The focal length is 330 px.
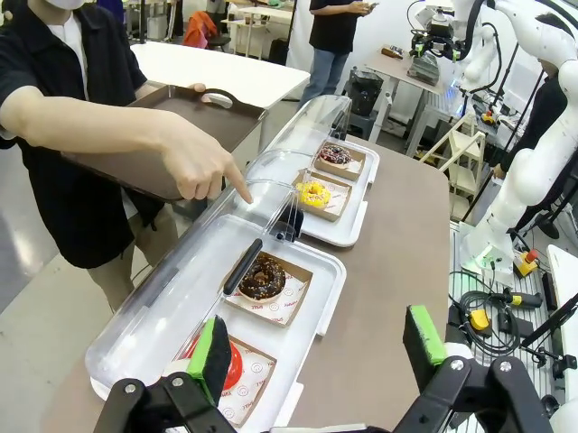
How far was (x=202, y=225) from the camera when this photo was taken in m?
0.528

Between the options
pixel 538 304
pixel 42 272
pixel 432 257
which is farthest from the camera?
pixel 42 272

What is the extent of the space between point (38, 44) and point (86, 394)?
1.938ft

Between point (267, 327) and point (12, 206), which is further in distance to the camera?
point (12, 206)

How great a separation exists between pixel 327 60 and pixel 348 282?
1994 millimetres

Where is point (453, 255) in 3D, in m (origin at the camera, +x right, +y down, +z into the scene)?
(0.550, 0.117, 0.988)

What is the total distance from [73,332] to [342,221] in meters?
1.339

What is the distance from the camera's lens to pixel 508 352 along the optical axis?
695mm

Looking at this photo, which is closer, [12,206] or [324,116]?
[324,116]

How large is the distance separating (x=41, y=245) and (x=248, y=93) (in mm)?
1512

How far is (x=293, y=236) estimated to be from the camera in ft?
2.140

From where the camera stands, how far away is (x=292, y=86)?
1.421m

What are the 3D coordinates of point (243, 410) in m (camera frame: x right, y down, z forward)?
(-0.068, 0.290, 0.437)

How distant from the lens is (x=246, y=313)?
566 mm

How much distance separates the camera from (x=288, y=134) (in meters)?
0.741

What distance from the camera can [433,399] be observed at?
0.072 meters

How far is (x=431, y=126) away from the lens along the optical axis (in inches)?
106.83

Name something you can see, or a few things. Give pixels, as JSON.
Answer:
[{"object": "red donut", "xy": [233, 365]}]
